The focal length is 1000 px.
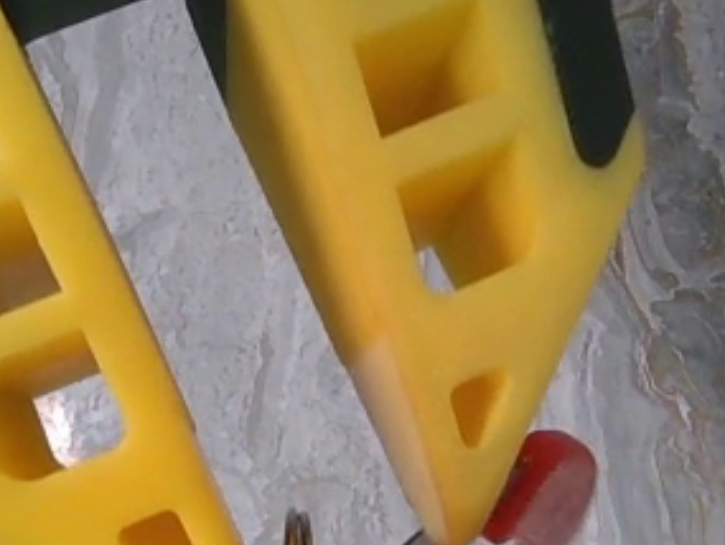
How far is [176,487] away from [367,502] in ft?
0.861

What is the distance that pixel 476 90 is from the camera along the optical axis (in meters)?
0.085

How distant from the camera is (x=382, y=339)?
8.3cm

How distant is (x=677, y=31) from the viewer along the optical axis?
0.391 meters

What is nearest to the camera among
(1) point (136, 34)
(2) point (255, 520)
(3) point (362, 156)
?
(3) point (362, 156)

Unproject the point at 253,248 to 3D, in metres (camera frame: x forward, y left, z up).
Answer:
(0.376, 0.042, 0.009)

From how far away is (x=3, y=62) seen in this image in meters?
0.071

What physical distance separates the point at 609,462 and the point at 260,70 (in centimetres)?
27.0

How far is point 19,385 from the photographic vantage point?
8.1 cm

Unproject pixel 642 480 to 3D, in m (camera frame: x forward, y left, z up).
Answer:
(0.326, -0.090, -0.067)

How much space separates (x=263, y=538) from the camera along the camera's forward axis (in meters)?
0.332

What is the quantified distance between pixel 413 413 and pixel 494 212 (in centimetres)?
2.0

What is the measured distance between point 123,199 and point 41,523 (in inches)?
12.92

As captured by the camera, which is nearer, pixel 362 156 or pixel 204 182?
pixel 362 156

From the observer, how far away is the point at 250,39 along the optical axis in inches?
3.38

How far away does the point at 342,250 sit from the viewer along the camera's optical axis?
8.2 cm

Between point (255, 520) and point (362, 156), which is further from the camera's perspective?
point (255, 520)

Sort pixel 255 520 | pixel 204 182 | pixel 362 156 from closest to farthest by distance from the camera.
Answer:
pixel 362 156, pixel 255 520, pixel 204 182

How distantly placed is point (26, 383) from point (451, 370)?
0.117ft

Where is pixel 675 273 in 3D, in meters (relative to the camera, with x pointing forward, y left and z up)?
(0.353, -0.107, -0.001)

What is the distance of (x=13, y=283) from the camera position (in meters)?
0.086
